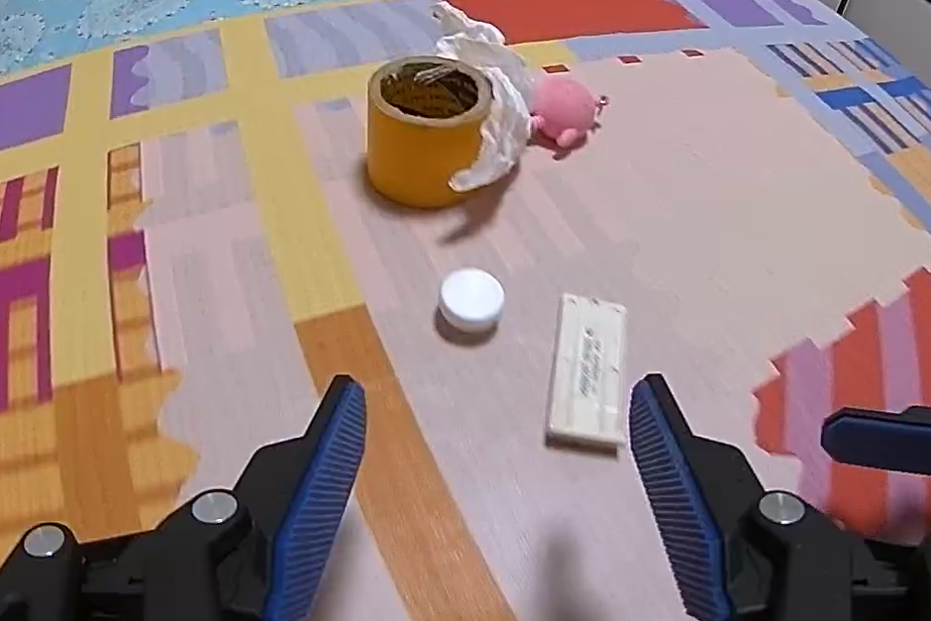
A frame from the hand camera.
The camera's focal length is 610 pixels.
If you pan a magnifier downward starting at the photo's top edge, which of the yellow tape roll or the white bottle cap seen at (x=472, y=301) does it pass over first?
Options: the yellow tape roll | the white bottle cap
the yellow tape roll
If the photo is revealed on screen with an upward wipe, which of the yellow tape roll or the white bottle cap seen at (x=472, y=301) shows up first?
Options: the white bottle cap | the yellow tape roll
the white bottle cap
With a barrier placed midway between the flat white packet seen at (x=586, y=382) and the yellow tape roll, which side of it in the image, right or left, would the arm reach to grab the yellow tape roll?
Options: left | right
left
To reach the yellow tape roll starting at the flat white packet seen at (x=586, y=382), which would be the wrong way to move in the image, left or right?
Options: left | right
right
